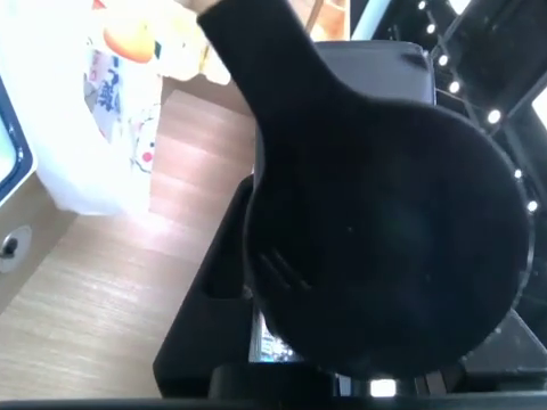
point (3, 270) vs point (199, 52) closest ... point (199, 52)
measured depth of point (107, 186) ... 43.0 cm
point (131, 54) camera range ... 32.4 cm
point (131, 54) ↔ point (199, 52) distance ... 5.8 cm
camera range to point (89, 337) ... 46.8 cm
